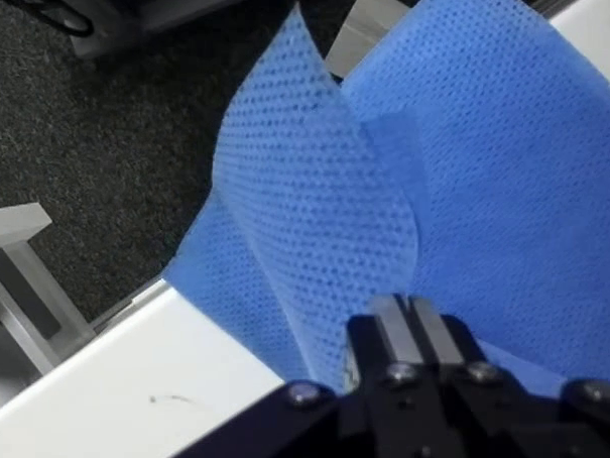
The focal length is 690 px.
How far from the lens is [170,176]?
1222 mm

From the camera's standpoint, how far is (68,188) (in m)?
1.221

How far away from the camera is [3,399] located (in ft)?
1.621

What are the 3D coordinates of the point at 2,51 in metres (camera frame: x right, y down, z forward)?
(-0.531, -0.310, 1.197)

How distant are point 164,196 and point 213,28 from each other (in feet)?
0.992

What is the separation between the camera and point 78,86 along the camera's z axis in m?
1.204

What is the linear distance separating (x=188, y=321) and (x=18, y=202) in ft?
3.319

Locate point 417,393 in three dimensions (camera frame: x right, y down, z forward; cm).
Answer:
(1.9, 2.8, 11.6)

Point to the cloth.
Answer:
(528, 188)

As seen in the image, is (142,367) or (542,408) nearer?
(542,408)

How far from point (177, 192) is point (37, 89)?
0.999ft

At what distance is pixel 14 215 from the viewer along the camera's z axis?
48.6cm

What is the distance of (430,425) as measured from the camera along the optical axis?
0.345ft

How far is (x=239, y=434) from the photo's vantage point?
108 mm

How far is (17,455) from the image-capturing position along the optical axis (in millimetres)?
334

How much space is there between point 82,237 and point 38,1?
1.340 ft

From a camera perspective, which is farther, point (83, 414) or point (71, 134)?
point (71, 134)

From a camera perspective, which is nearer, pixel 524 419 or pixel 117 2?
pixel 524 419
